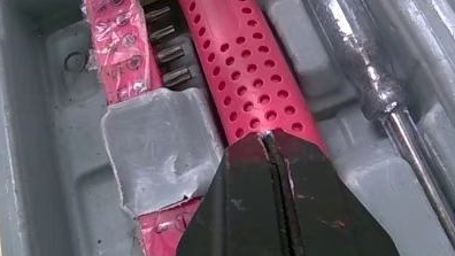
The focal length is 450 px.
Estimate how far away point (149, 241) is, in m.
0.108
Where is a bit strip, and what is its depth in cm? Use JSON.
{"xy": [124, 29], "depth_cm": 12.9}
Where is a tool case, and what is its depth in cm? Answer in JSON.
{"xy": [18, 179], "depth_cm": 11.6}
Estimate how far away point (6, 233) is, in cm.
11.1
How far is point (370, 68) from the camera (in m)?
0.115
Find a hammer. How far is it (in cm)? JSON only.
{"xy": [226, 29], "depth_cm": 12.1}
